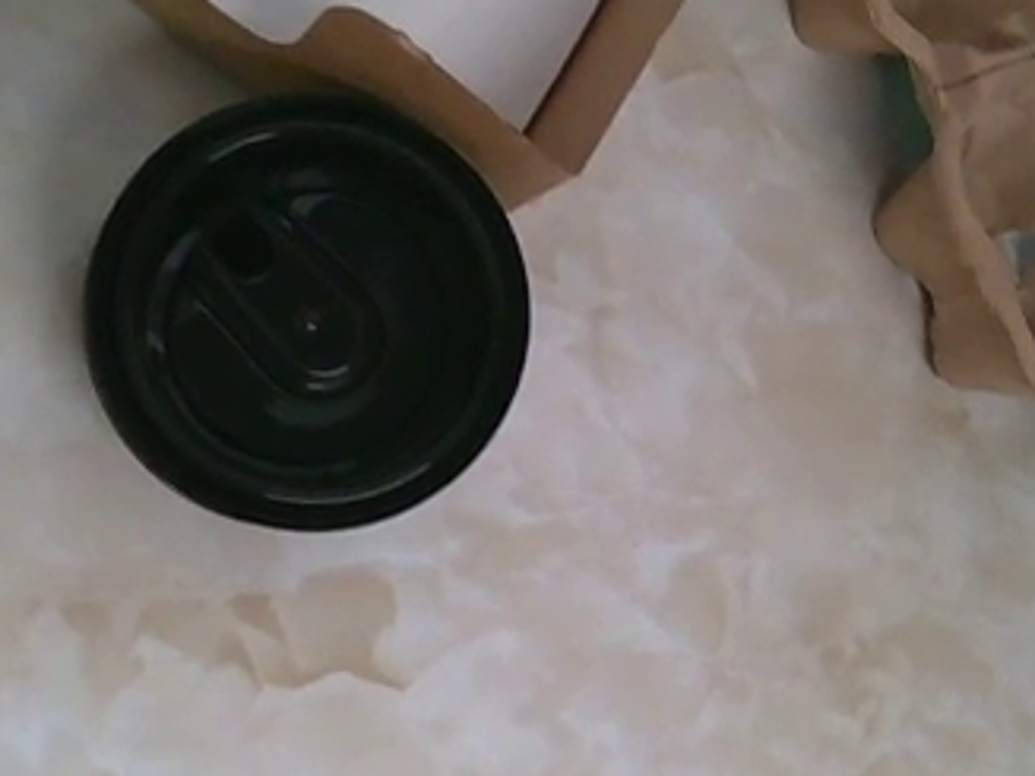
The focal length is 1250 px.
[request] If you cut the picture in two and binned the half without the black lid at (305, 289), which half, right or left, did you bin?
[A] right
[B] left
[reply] A
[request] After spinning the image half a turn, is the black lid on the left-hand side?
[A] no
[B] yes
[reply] A
